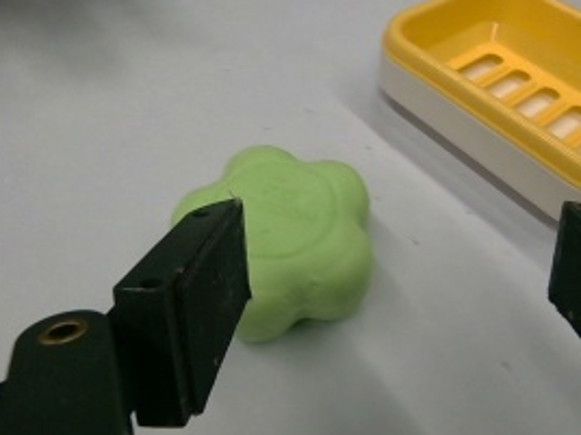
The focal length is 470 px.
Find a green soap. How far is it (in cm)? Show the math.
Position in the image: (304, 198)
Edges: (240, 152), (333, 318)
Span in the image = sqrt((333 - 240)^2 + (318 - 152)^2) = 190 px
True span: about 6.3 cm
Distance from the camera = focal length * true span / span in the image = 470 * 6.3 / 190 = 15.6 cm
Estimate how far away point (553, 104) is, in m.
0.219
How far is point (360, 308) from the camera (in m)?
0.161
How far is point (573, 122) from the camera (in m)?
0.215
